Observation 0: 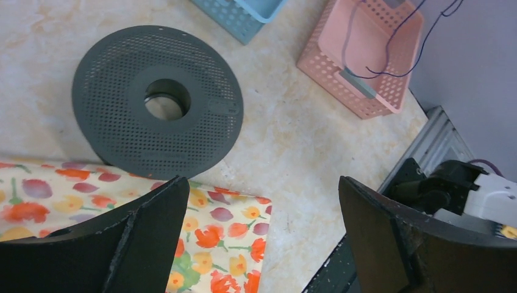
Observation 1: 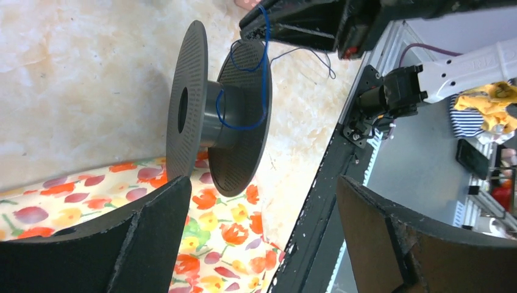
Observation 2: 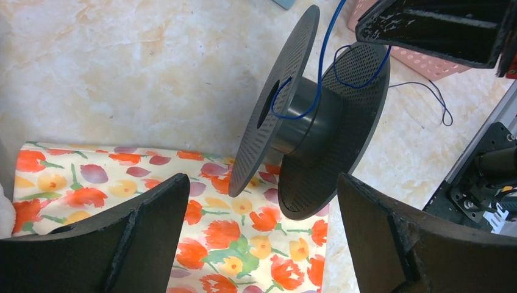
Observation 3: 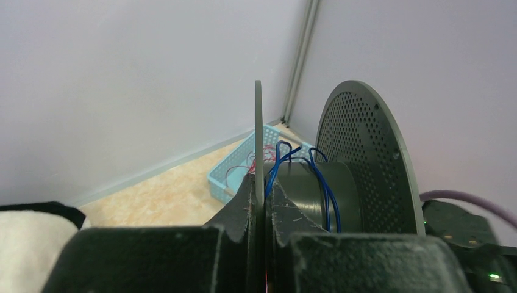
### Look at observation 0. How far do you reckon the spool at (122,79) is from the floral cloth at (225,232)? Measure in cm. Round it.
about 24 centimetres

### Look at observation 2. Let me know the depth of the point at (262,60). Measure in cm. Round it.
about 39 centimetres

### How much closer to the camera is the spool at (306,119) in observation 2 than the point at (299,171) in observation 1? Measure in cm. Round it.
26 centimetres

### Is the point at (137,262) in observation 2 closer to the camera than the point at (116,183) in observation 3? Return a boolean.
true

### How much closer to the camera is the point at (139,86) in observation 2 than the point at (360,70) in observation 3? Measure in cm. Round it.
42 centimetres

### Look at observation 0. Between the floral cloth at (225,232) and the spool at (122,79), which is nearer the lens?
the spool

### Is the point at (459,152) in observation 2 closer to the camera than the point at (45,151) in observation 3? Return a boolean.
true

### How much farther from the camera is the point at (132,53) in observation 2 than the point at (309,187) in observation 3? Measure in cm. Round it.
18 centimetres

